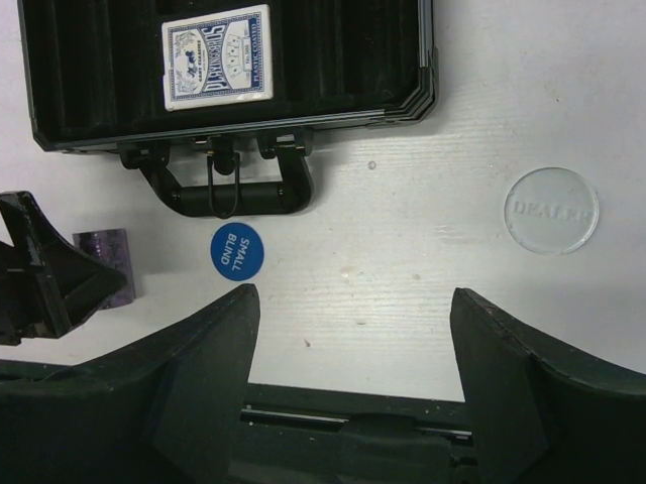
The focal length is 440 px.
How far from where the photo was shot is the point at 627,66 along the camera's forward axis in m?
0.249

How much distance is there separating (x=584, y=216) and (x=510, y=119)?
3.12 inches

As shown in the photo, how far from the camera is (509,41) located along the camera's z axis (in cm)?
27.3

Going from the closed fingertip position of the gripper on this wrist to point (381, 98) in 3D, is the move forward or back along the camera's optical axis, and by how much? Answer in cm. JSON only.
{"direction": "forward", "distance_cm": 12.0}

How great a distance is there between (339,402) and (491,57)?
27.8cm

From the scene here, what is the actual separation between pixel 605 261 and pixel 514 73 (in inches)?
5.34

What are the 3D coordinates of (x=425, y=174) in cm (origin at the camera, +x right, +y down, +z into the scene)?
(7.3, -4.7, 30.4)

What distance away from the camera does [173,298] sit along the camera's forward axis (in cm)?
40.2

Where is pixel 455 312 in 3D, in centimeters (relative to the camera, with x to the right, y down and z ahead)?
(4.3, 2.2, 13.7)

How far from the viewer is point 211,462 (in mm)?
104

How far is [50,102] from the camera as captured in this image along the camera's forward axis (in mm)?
372

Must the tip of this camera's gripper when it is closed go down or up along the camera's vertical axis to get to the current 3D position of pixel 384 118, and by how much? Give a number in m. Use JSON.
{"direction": "up", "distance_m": 0.094}

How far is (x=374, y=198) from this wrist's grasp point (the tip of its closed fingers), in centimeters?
18.0

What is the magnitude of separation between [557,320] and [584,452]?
254 mm

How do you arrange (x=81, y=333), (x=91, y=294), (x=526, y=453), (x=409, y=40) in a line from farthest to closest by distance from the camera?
1. (x=81, y=333)
2. (x=91, y=294)
3. (x=409, y=40)
4. (x=526, y=453)

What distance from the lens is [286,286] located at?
1.170ft

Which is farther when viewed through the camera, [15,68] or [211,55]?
[15,68]

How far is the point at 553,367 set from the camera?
75 mm

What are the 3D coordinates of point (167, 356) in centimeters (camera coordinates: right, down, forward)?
(-3.0, 2.2, 8.8)

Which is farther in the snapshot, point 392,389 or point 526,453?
point 392,389

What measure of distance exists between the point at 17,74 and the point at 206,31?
0.775 ft

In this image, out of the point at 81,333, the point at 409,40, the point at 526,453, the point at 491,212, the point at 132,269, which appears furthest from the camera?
the point at 81,333

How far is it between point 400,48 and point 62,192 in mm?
348

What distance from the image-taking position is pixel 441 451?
0.322 metres

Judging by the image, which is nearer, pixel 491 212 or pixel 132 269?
pixel 491 212

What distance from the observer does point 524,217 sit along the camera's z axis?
280mm

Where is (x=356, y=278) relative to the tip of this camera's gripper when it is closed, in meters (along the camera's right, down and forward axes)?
(0.016, 0.010, 0.184)
